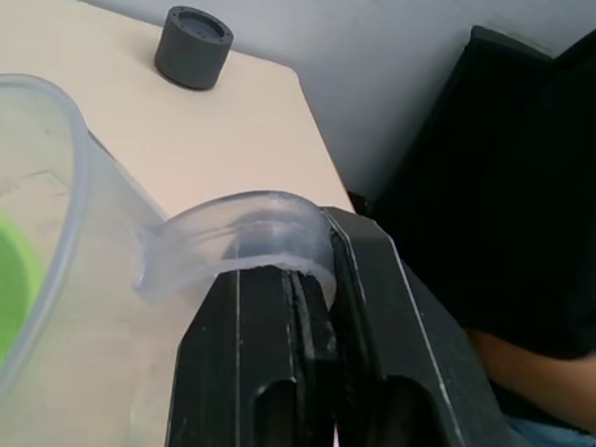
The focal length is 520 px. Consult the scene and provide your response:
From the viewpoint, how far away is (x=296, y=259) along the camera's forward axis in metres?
0.073

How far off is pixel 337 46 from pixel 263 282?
25.07 inches

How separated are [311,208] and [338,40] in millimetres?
618

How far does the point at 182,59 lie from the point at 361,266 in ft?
1.501

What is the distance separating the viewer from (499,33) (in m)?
0.717

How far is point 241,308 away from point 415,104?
742mm

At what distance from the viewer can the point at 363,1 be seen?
0.632 m

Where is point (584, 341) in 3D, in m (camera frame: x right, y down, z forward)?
(0.284, 0.118, 0.526)

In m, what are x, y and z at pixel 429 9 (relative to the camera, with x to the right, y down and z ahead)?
(0.162, -0.265, 0.668)

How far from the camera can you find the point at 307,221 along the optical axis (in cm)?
7.9

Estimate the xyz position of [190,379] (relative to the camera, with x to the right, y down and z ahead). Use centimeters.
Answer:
(-1.3, 1.9, 6.0)

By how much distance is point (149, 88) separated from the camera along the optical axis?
0.472 m

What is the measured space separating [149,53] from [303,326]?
51.7cm

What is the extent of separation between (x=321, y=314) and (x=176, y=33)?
46.5 centimetres

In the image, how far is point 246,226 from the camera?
7.8 centimetres

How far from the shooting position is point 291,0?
0.600 m

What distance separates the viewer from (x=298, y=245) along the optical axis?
7.5 centimetres

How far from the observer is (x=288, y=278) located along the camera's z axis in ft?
0.236
